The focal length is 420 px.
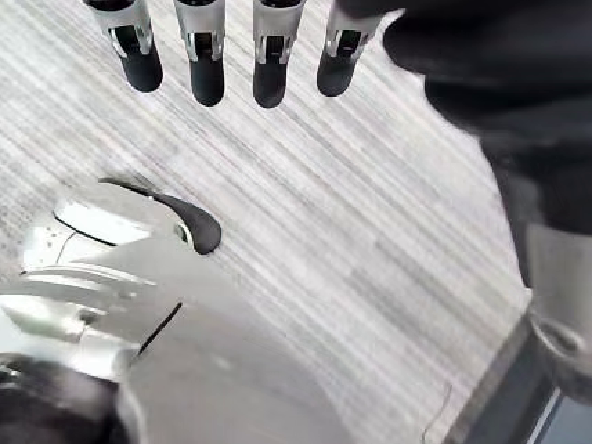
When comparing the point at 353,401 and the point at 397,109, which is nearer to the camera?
the point at 353,401

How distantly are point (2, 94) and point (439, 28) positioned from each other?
64.2cm

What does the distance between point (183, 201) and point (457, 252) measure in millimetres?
433

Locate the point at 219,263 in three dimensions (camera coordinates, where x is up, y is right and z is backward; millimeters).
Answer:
(-58, -109, -590)

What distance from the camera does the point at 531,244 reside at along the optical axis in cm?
8.9

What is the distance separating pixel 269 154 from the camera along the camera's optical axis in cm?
62.5

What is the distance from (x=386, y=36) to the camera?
0.254ft

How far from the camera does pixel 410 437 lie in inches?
25.48

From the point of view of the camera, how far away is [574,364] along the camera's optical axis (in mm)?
98

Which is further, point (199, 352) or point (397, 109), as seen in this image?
point (397, 109)

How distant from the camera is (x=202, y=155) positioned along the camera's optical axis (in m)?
0.597

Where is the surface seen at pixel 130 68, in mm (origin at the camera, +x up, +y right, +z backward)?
(57, -61, -148)

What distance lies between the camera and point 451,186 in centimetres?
70.4

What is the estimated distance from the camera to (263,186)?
0.619 metres

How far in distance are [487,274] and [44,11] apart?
0.775m

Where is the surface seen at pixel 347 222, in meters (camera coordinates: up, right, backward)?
(0.001, 0.078, -0.650)

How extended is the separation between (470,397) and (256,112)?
537 mm

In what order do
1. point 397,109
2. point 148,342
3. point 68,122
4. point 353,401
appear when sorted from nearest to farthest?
point 148,342, point 68,122, point 353,401, point 397,109

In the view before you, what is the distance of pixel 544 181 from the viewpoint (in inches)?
3.02

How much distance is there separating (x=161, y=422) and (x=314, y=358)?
0.507 metres

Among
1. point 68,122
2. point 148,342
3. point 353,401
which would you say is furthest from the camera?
point 353,401

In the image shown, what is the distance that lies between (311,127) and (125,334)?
0.525m
